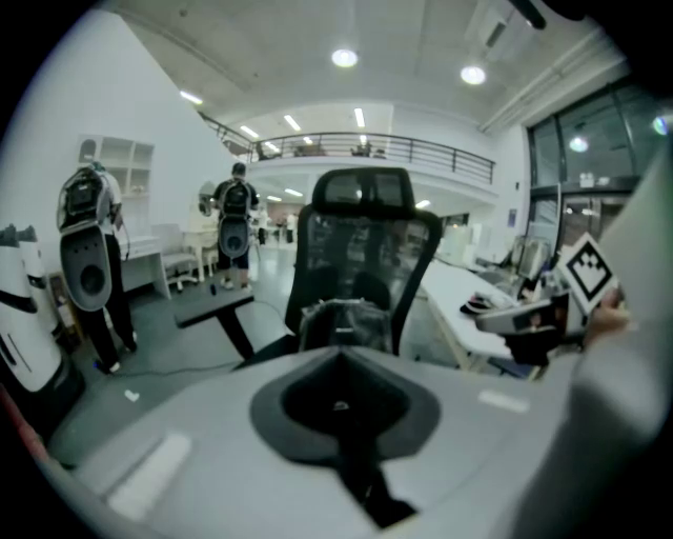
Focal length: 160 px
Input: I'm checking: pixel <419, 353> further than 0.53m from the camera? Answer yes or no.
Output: Yes.
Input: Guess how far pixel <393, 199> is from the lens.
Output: 0.45m.
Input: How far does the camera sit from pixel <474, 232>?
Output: 3.85m.
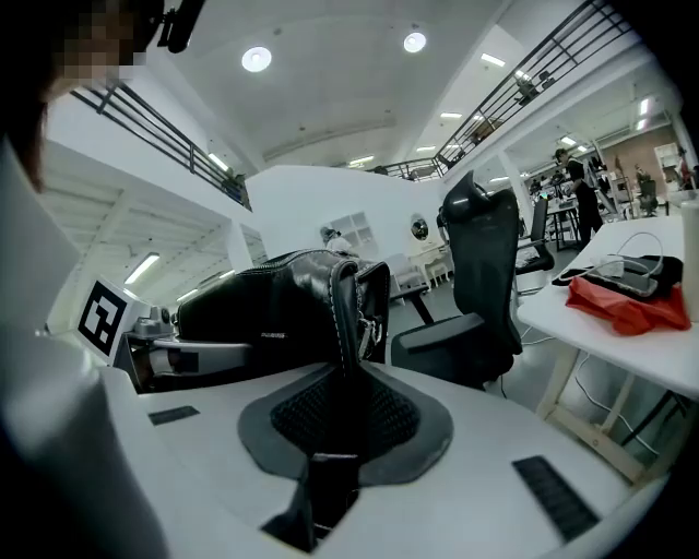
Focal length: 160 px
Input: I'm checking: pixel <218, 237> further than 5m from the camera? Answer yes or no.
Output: No.
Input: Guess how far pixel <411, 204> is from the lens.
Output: 3.23m.
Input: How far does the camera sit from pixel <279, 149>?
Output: 4.61m.
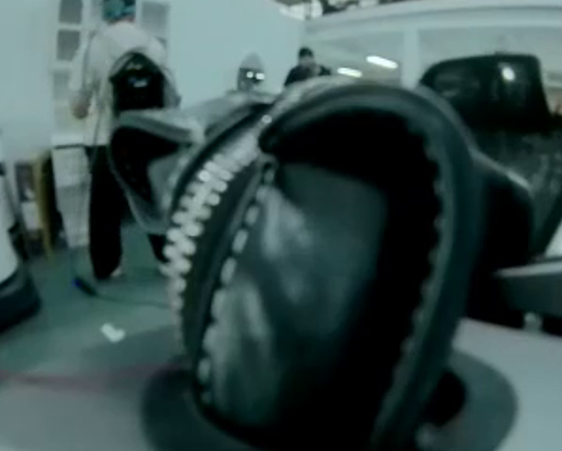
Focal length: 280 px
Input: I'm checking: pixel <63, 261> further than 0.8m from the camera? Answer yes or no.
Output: Yes.
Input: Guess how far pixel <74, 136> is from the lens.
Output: 1.87m.
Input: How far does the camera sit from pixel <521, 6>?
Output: 2.18m.
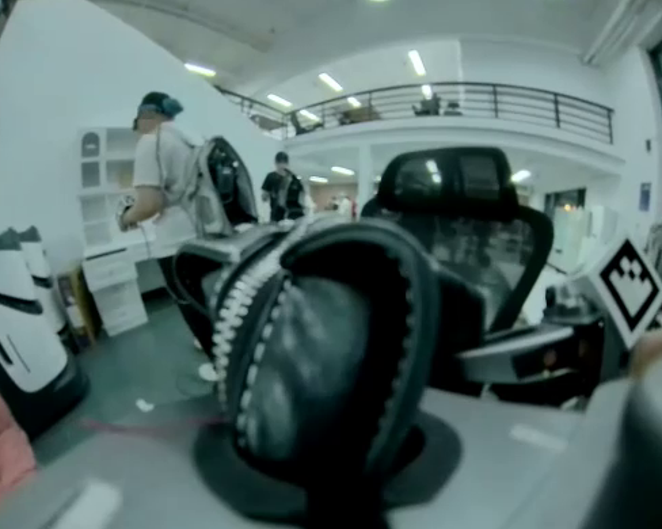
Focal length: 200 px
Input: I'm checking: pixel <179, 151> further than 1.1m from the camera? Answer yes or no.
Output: No.
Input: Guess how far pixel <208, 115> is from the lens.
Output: 2.02m.
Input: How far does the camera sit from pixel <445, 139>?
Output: 3.20m.
